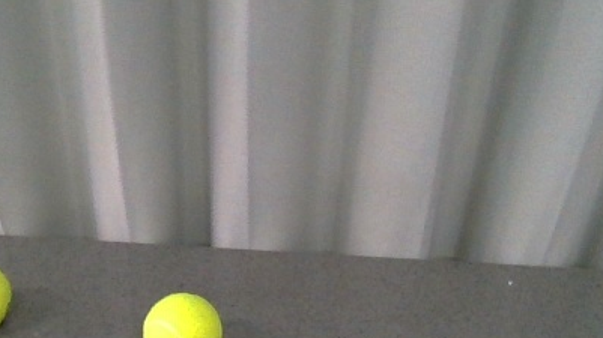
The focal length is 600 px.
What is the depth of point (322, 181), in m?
0.696
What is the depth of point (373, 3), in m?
0.580
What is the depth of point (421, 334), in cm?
57.6
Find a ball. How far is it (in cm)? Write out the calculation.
Pixel: (182, 325)
Opposite edges: (143, 333), (221, 333)
Apparent span = 221 - 143 = 78 px
Physical span ≈ 6.6 cm
Distance from the camera = focal length · physical span / apparent span = 600 · 6.6 / 78 = 50.8 cm
